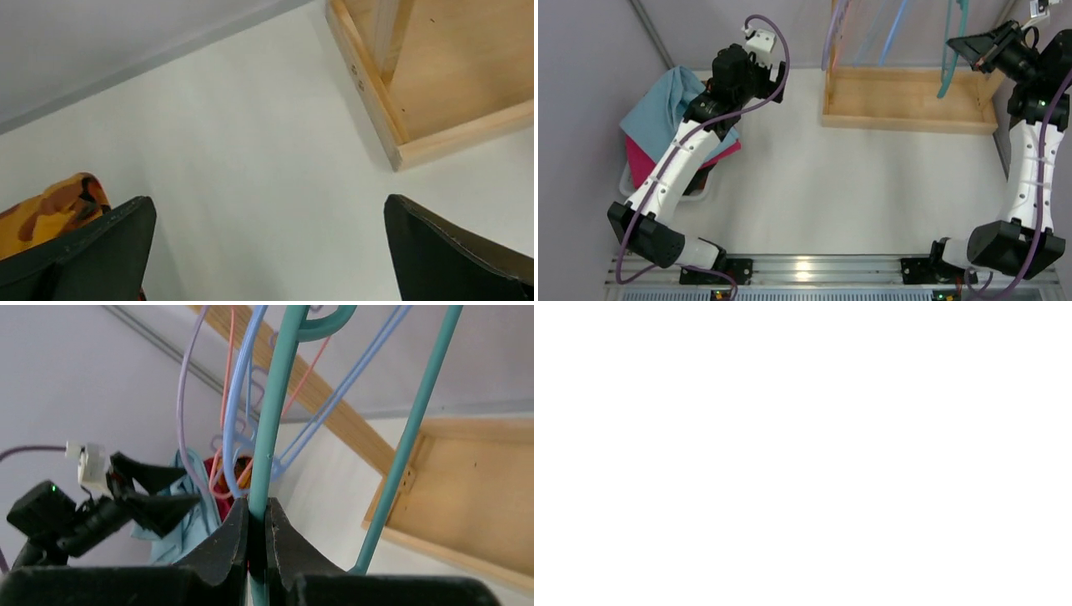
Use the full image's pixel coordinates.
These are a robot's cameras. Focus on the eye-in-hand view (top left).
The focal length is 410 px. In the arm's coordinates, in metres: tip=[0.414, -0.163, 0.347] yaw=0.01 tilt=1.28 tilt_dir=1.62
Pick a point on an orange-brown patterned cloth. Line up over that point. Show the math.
Orange-brown patterned cloth: at (32, 220)
Going straight down, the gripper lands at: (312, 289)
Offset right in the image ≈ -0.196 m
Offset up in the image ≈ 0.032 m
Image right, in the arm's axes = (cos(yaw), sin(yaw)) = (cos(0.01), sin(0.01)) = (1.000, 0.010)
Image up, in the arm's axes = (-sin(yaw), cos(yaw)) = (-0.010, 1.000)
Move = offset right × image right + offset up × image up = -0.196 × (1.000, 0.010) + 0.032 × (-0.010, 1.000) = (-0.196, 0.030) m
Goal = tip + move = (0.414, -0.163) + (-0.196, 0.030) = (0.218, -0.133) m
Length of the move = √((-0.196)² + 0.030²) = 0.198 m
Lined up already (within 0.02 m)? 0.198 ≥ 0.02, so no
